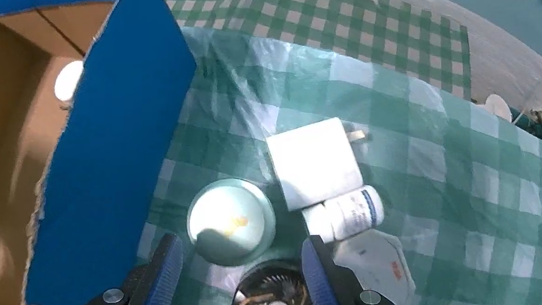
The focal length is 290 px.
left or right: which way does the pale round tin at [230, 223] go to reach the folded face mask at [381, 264]?
right
in the frame, does the green checked cloth at [462, 195] sit left or right of the white charger at [316, 171]?
right
With the small white bottle at [349, 216] as the goal, is the required motion of the pale round tin at [230, 223] to the left or to the right in the image?
right
To reach the pale round tin at [230, 223], which vertical direction in the picture must the white charger at [316, 171] travel?
down
